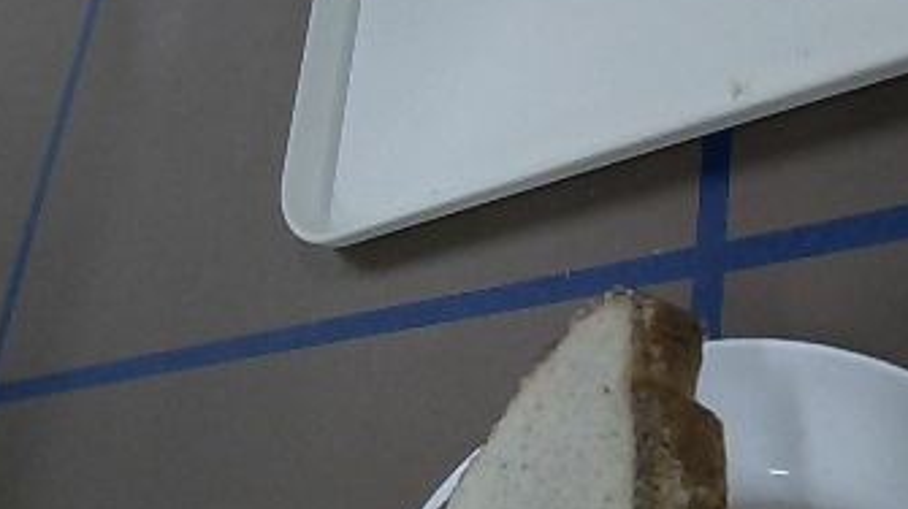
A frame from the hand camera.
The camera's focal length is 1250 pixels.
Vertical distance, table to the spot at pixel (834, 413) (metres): 0.032
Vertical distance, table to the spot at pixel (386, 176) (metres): 0.000
